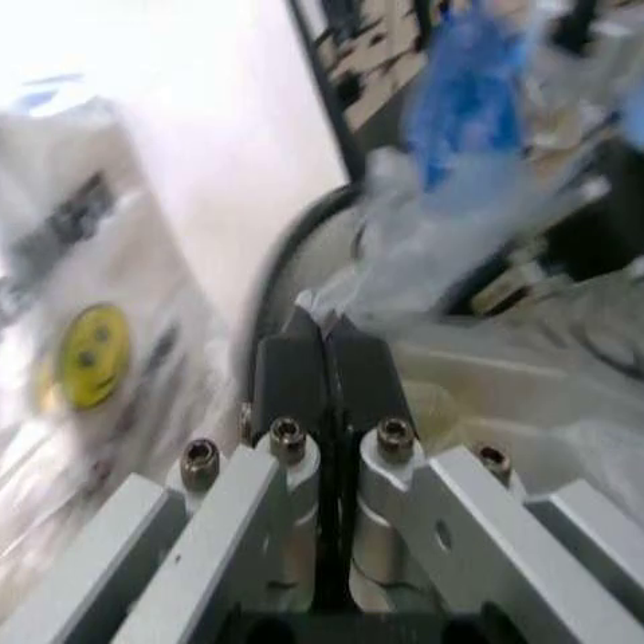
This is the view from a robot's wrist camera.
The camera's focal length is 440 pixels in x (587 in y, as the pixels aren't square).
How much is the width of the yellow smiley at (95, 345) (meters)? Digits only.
0.067
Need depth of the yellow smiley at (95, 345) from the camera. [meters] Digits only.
0.425
